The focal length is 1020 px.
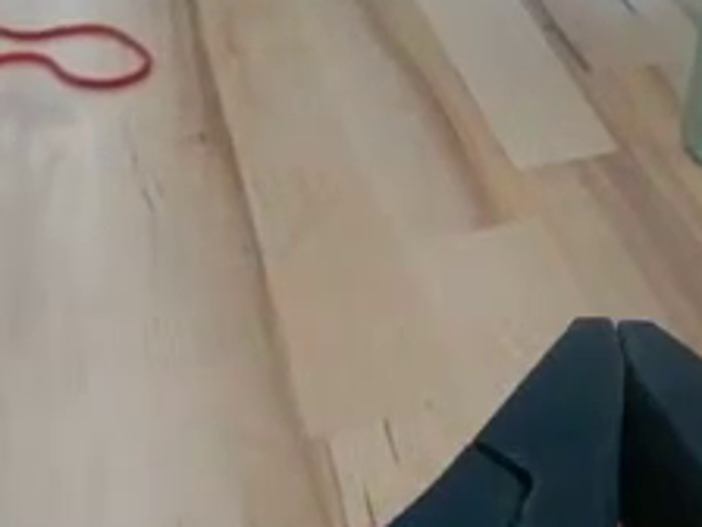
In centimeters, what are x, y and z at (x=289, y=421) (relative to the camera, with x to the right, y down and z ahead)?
(-1.5, 4.2, 28.7)

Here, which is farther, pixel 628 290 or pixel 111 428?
pixel 628 290

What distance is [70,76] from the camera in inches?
16.25

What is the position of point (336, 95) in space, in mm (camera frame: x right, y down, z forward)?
(-4, -65, 397)

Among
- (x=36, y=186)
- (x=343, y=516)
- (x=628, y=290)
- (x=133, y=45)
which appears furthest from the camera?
(x=133, y=45)

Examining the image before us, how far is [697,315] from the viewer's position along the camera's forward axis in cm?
30.6

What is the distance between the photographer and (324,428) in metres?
0.285

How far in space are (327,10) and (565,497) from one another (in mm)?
399

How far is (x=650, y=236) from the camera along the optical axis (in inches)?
13.05

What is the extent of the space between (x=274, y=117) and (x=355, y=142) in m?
0.034

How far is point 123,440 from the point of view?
28.7 centimetres

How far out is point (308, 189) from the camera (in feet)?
1.171

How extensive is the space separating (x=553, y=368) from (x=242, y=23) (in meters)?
0.369

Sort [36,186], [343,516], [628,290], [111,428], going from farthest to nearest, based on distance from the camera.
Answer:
[36,186] > [628,290] > [111,428] > [343,516]

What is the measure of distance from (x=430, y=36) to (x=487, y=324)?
0.166 metres

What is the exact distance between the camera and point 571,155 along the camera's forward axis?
36.6 centimetres

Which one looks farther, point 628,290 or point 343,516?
point 628,290

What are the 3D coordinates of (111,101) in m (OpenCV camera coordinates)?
(-0.087, -0.061, 0.400)

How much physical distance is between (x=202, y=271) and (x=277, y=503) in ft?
0.295

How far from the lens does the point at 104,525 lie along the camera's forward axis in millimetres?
269

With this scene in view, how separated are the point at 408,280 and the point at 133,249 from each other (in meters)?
0.088

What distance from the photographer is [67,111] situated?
39.6 cm

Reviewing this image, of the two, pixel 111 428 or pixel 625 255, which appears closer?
pixel 111 428
